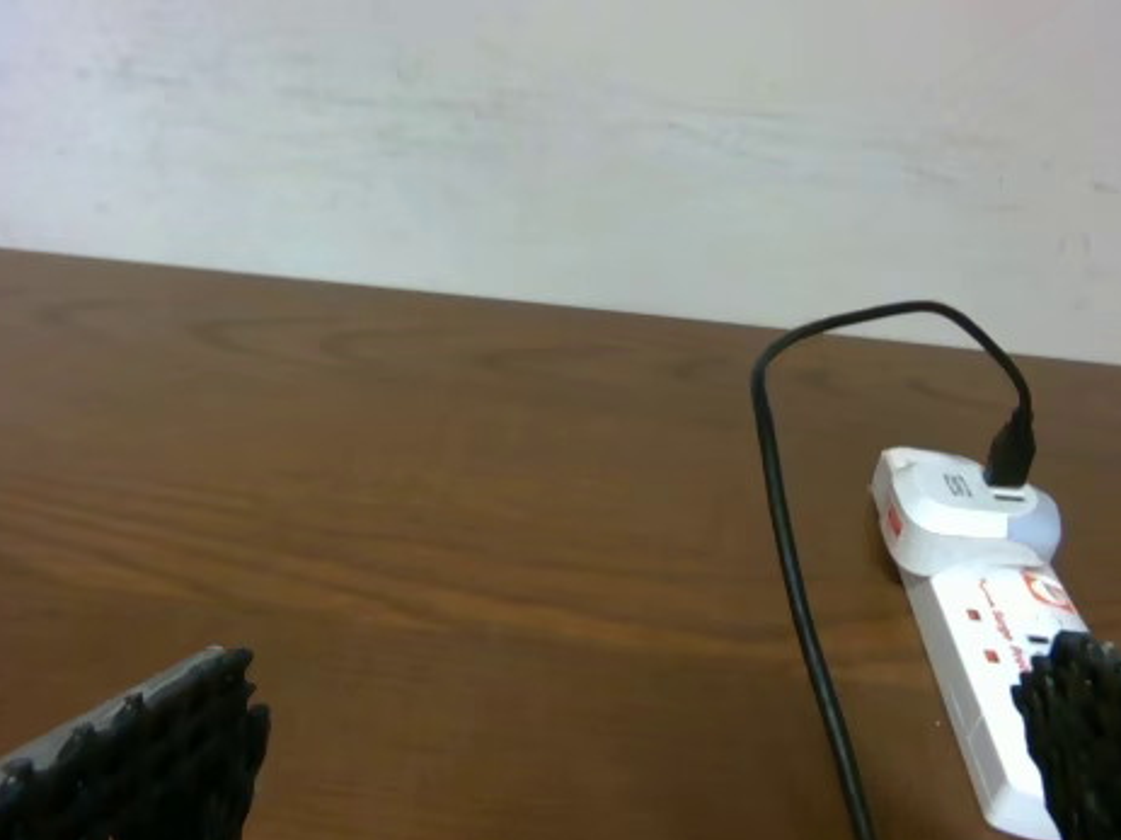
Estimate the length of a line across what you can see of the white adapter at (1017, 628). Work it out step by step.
Real span ~ 6.6 cm
Opposite edges: (930, 660), (1074, 609)
Span in pixels = sqrt((1074 - 930)**2 + (660 - 609)**2) = 153 px
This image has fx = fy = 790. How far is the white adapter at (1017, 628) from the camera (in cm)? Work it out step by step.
Depth = focal length * real span / span in pixels = 790 * 6.6 / 153 = 34.1 cm
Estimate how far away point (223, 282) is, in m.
0.616
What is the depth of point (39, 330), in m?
0.528
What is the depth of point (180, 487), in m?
0.394
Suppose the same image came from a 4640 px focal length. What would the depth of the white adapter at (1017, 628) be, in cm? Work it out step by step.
Depth = focal length * real span / span in pixels = 4640 * 6.6 / 153 = 200.2 cm
